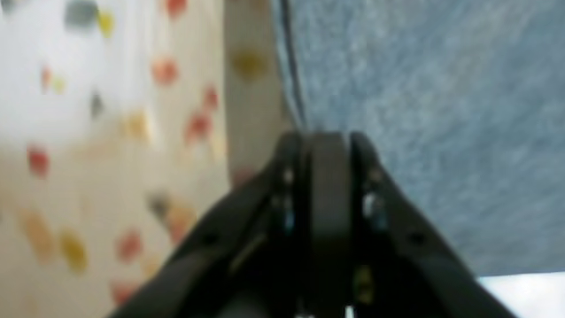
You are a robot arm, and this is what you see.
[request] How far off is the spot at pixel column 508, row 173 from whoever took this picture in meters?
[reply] 0.15 meters
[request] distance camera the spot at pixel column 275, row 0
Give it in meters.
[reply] 0.16 meters
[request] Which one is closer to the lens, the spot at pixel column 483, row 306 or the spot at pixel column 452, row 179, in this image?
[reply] the spot at pixel column 483, row 306
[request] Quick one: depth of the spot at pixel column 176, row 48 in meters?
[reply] 0.18 meters
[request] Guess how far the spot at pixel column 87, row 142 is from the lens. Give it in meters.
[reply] 0.17 meters
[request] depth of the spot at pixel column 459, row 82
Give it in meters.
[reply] 0.16 meters
